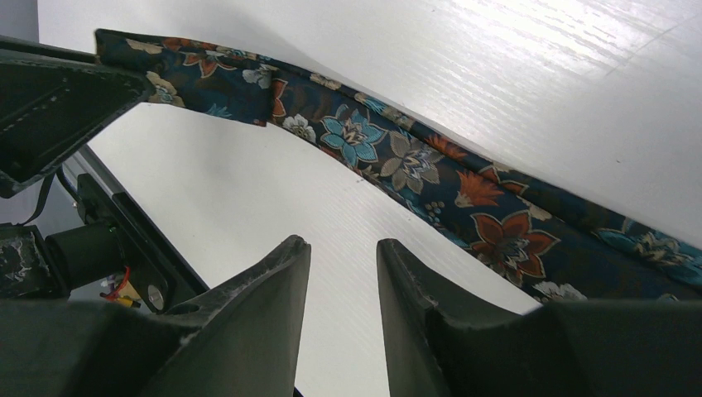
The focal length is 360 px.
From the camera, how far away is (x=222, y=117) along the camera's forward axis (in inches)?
8.22

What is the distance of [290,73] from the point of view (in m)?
0.21

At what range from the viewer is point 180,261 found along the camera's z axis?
1.188ft

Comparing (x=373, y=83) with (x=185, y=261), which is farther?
(x=185, y=261)

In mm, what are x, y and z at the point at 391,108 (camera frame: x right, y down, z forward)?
(23, -46, 186)

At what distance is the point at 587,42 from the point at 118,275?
481 millimetres

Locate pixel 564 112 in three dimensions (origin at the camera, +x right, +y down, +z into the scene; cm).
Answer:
(8.9, -3.5, 14.5)

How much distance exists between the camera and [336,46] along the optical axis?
0.20 metres

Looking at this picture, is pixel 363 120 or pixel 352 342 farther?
pixel 352 342

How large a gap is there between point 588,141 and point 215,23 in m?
0.24

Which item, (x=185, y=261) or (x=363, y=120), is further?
(x=185, y=261)

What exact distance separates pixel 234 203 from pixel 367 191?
0.13m

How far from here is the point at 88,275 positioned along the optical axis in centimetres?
37.2

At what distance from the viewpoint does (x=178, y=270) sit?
355 millimetres

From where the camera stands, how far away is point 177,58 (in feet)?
0.62

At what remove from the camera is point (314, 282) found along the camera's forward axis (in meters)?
0.26

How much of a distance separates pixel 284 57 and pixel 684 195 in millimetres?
207
